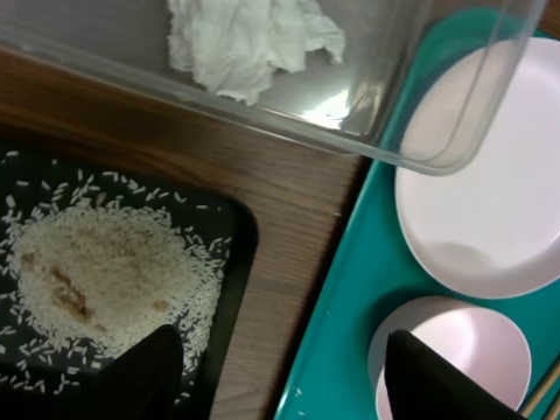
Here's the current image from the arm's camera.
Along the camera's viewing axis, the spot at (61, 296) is 9.8 inches out.
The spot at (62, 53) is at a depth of 8.8 inches.
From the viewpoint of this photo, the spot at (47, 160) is 9.2 inches away.
